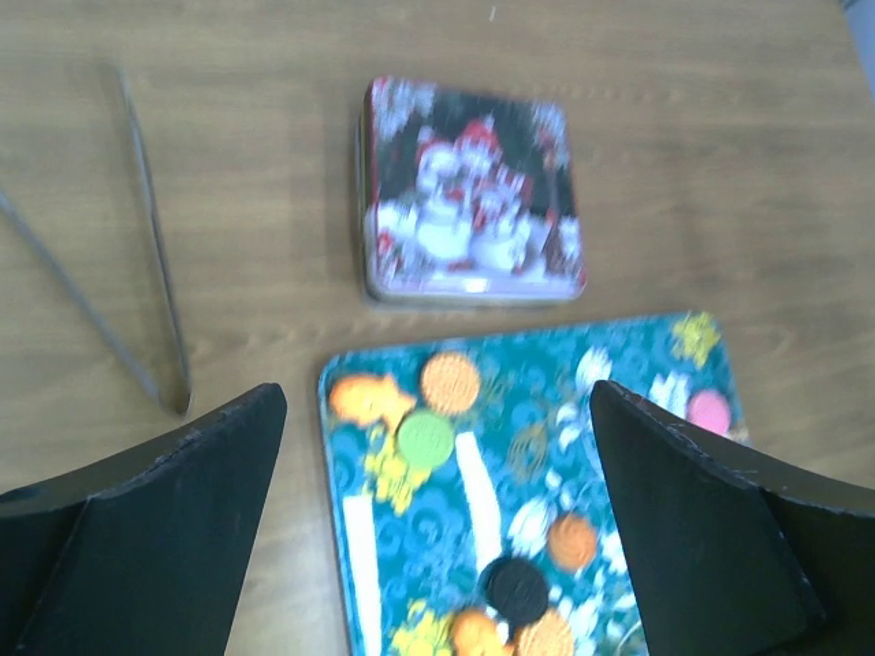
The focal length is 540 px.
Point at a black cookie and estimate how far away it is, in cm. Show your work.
Position in the image: (517, 593)
Endpoints: (497, 610), (537, 570)
Span in the image = sqrt((537 - 497)^2 + (610 - 570)^2) = 57 px
Actual span: about 4.1 cm
Depth = focal length * actual span / span in the image = 540 * 4.1 / 57 = 38.8 cm
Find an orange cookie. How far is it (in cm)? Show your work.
Position in the image: (451, 379)
Endpoints: (450, 353), (450, 414)
Span in the image = 414 - 353 = 61 px
Actual span: about 4.8 cm
Depth = focal length * actual span / span in the image = 540 * 4.8 / 61 = 42.5 cm
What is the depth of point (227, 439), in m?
0.112
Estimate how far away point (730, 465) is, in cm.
8.7
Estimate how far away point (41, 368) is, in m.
0.345
